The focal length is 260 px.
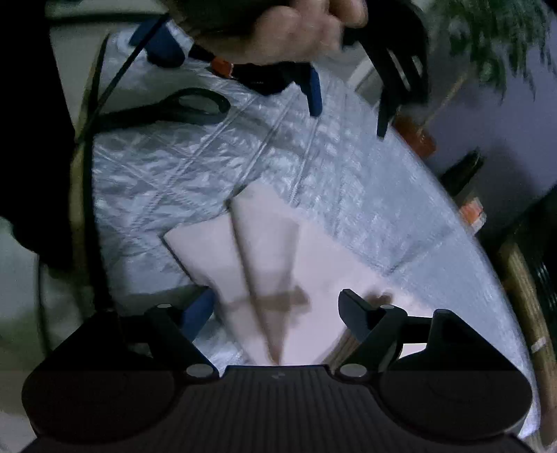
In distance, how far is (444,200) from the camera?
49.6cm

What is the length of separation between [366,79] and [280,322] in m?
1.316

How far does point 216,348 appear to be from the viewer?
0.492 feet

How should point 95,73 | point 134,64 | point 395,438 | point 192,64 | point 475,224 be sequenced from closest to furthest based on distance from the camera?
1. point 395,438
2. point 95,73
3. point 134,64
4. point 192,64
5. point 475,224

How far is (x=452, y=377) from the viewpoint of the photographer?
45 mm

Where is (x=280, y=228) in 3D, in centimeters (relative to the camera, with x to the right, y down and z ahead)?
(0.2, -0.6, 22.7)

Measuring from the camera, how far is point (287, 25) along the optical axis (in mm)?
77

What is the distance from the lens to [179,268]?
0.553 feet

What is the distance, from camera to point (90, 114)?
197 millimetres

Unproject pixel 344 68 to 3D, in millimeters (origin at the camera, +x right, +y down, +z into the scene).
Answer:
(332, -823, 1074)

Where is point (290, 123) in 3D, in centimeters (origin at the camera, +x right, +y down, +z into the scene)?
(1.8, -15.8, 34.8)

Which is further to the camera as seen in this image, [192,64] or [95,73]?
[192,64]

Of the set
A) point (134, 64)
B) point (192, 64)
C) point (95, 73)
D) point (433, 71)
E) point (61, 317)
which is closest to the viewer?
point (61, 317)

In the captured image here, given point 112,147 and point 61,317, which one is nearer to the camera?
point 61,317

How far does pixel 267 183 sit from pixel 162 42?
0.928 feet

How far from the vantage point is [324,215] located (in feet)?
0.877

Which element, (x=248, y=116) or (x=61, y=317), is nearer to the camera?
(x=61, y=317)

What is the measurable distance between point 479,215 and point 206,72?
114.6 cm

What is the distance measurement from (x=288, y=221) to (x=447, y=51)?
1356mm

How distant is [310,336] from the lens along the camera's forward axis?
18.4 cm

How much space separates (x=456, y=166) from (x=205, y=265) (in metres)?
1.243

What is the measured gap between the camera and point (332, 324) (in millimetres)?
198

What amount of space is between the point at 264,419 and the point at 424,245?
0.371 metres
